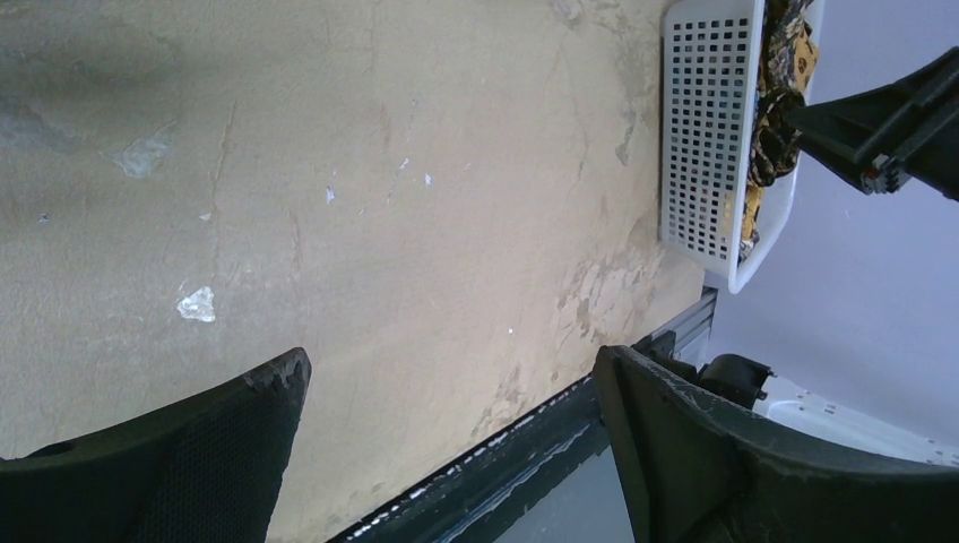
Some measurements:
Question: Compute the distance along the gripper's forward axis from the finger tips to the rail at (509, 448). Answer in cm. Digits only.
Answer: 11

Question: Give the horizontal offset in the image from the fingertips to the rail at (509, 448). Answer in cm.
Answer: right 3

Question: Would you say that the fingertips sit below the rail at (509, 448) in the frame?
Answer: no

